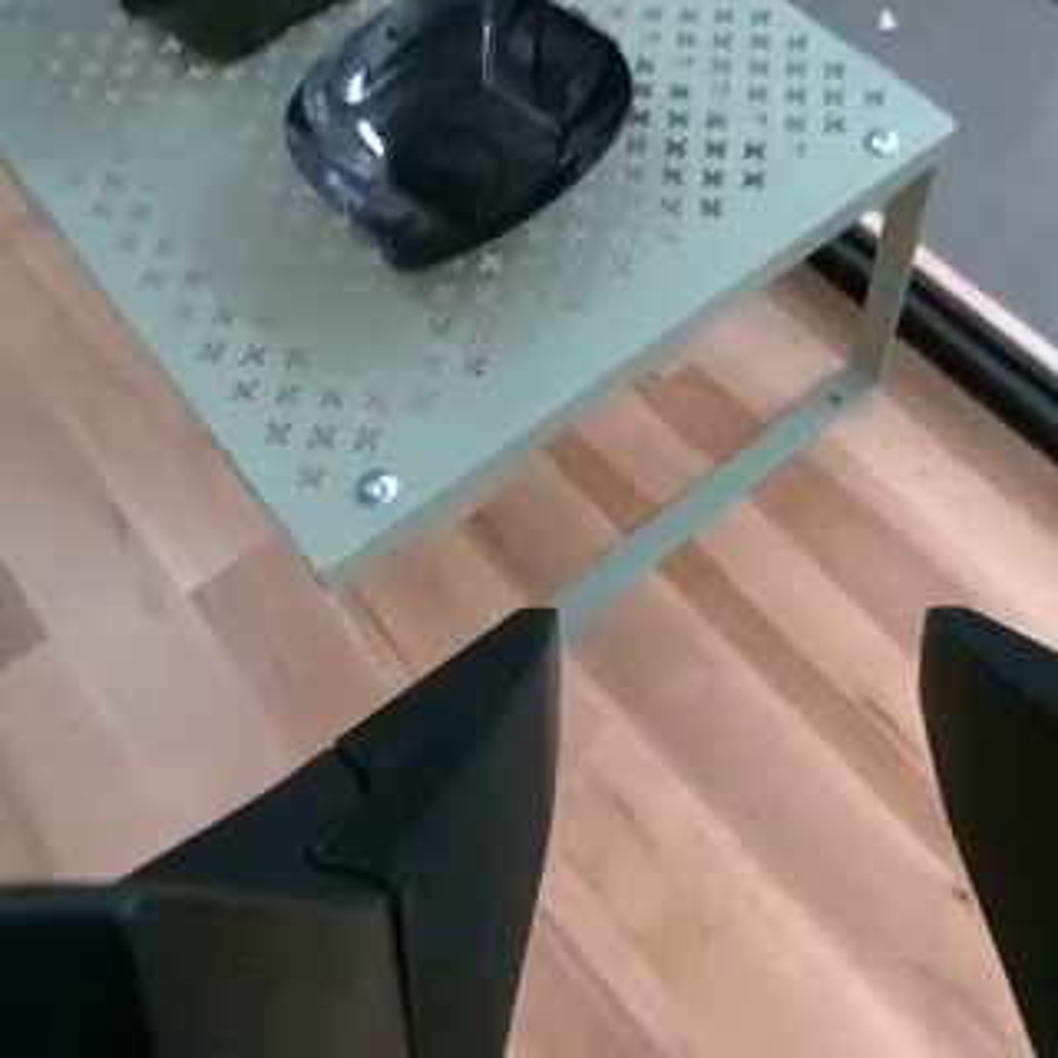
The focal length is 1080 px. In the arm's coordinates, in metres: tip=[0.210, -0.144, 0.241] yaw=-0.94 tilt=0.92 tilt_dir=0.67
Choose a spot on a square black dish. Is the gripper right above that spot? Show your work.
Square black dish: at (461, 110)
Spot straight below the gripper: (739, 967)
Gap right in the picture ≈ -0.072 m
Gap up in the picture ≈ 0.206 m
Picture right, in the arm's axes = (cos(yaw), sin(yaw)) = (cos(-0.94), sin(-0.94)) = (0.590, -0.808)
Picture up, in the arm's axes = (-sin(yaw), cos(yaw)) = (0.808, 0.590)
Move = gap right × picture right + gap up × picture up = -0.072 × (0.590, -0.808) + 0.206 × (0.808, 0.590) = (0.124, 0.180) m
Goal = tip + move = (0.210, -0.144) + (0.124, 0.180) = (0.334, 0.036) m
Distance to move = √(0.124² + 0.180²) = 0.219 m
Lined up (within 0.02 m)? 0.219 ≥ 0.02, so no
